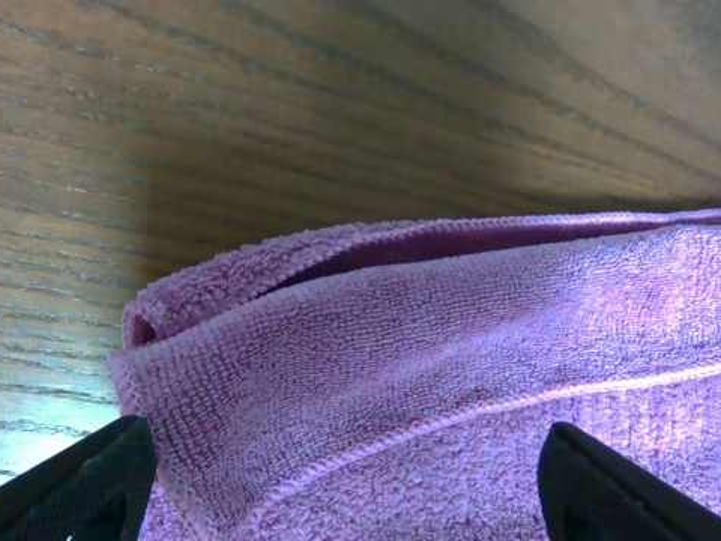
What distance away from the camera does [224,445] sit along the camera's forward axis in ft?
0.36

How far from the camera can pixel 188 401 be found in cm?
10.8

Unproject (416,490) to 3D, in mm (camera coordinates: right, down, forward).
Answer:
(17, 67, 147)

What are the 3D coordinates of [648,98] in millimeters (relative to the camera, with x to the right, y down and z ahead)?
(100, -60, 173)

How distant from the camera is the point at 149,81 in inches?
5.03

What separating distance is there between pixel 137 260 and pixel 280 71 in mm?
66

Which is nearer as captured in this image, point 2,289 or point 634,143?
point 2,289

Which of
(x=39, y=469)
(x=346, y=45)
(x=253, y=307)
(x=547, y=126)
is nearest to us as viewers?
(x=39, y=469)

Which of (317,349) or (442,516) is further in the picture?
(442,516)

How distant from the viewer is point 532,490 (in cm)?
15.9

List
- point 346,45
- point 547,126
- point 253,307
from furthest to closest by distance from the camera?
point 547,126, point 346,45, point 253,307

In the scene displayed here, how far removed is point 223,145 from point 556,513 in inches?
4.60

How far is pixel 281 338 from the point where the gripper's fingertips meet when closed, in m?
0.03

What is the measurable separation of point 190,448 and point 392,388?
0.176ft

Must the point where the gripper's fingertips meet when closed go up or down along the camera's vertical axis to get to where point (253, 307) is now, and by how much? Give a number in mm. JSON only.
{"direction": "up", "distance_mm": 25}

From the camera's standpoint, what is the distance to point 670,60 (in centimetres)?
17.4

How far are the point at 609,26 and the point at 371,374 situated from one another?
0.465 ft

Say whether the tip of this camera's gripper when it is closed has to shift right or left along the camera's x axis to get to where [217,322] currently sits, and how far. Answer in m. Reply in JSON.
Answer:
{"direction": "left", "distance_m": 0.030}

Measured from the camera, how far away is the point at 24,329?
0.403 feet

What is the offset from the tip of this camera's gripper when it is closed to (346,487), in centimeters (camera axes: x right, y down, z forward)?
(0.0, 2.9, 4.5)

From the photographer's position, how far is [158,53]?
0.13 meters

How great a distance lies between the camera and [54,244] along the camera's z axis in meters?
0.12

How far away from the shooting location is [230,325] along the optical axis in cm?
11.6

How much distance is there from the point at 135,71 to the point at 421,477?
14.1 centimetres

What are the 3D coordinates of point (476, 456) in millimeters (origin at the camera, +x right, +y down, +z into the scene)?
(36, 58, 152)

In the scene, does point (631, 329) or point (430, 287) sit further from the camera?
point (631, 329)

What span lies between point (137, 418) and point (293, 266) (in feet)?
0.18
